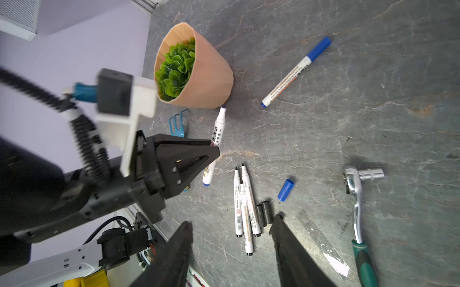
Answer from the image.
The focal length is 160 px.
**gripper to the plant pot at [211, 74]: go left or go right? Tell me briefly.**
It's left for the plant pot at [211, 74].

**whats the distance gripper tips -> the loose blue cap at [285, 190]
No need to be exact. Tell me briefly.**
Close to 0.19 m.

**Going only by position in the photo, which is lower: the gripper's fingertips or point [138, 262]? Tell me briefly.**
In the photo, point [138, 262] appears lower than the gripper's fingertips.

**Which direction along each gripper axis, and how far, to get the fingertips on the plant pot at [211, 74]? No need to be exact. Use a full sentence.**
Shift 0.03 m to the left, 0.05 m up and 0.25 m forward.

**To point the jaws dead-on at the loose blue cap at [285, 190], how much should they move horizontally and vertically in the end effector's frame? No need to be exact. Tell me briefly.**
Move 0.09 m to the right and 0.10 m down.

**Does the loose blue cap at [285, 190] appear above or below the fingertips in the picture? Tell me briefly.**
In the picture, the loose blue cap at [285, 190] is above the fingertips.

